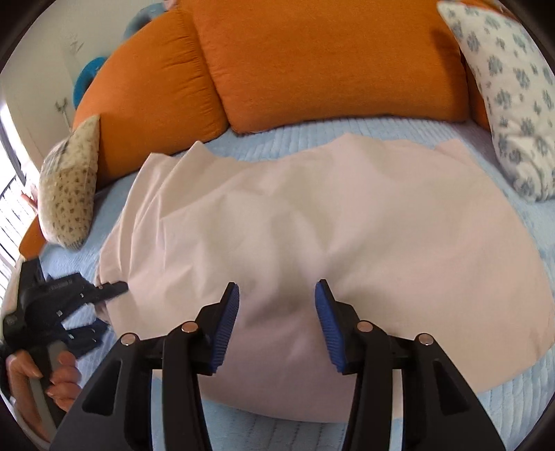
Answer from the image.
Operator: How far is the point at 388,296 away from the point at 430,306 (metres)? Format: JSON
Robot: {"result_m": 0.032}
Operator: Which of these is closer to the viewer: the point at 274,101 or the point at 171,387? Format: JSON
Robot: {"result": "point at 171,387"}
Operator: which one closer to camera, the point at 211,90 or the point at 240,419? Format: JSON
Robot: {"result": "point at 240,419"}
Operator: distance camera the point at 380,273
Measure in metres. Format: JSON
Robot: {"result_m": 0.133}
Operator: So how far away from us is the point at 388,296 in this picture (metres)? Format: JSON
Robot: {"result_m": 0.123}
